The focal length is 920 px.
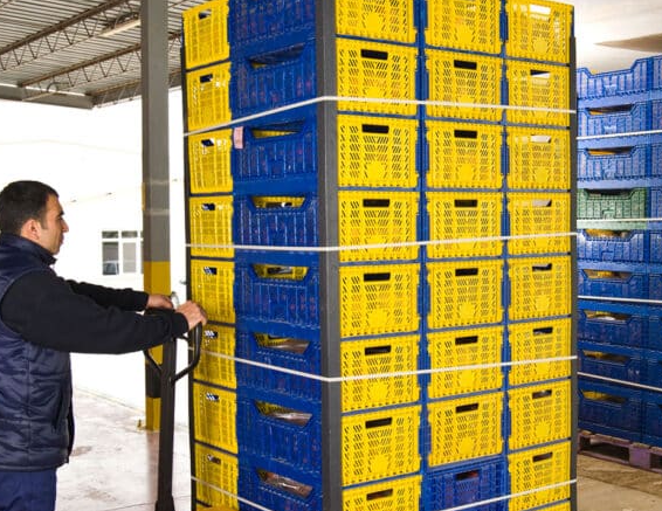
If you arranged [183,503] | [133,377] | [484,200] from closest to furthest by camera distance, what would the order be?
1. [484,200]
2. [183,503]
3. [133,377]

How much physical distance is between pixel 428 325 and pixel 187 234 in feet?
5.40

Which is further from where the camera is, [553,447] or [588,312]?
[588,312]

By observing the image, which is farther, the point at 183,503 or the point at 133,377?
the point at 133,377

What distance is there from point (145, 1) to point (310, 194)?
5.93 metres

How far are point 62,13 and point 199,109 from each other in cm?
1360

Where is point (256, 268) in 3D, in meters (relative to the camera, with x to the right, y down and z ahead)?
(-0.41, 0.07, 5.11)

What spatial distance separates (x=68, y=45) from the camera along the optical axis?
19.8 m

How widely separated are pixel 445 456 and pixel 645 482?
301 centimetres

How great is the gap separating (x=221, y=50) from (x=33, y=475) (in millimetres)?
2413

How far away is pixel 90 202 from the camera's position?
116 ft

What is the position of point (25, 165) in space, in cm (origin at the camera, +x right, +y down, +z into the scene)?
(-912, -269, 2745)

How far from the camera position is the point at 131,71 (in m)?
23.2

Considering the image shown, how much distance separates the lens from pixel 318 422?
4405mm

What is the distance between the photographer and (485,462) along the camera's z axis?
4.96 meters

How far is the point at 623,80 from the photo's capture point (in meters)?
7.71

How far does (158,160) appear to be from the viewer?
31.3ft

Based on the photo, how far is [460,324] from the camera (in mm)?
4841

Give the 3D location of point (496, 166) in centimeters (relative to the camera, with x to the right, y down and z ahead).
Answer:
(89, -48, 498)

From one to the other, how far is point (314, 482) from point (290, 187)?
1.44 metres

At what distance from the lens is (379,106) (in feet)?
14.7

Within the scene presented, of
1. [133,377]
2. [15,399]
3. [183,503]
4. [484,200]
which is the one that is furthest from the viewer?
[133,377]

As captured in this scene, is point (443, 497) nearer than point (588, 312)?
Yes
